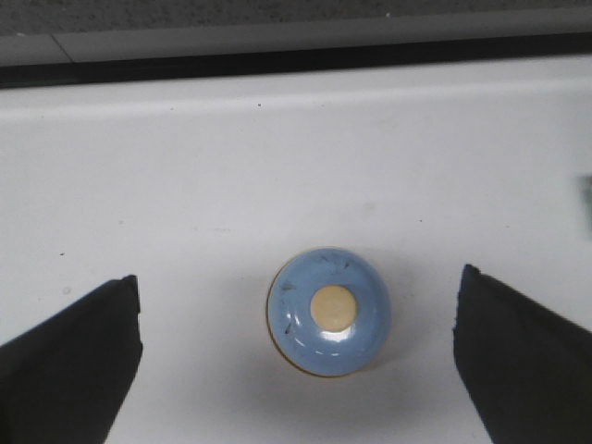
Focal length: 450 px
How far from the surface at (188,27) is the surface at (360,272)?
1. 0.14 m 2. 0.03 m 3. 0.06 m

1

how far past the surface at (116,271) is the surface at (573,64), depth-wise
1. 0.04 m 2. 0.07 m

1

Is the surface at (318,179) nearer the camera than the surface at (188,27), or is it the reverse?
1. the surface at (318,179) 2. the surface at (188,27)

2

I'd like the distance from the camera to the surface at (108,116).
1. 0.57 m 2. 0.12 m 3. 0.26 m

3

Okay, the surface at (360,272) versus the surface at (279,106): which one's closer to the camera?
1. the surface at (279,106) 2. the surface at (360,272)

2

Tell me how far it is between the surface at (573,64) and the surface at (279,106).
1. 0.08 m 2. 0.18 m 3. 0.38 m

2

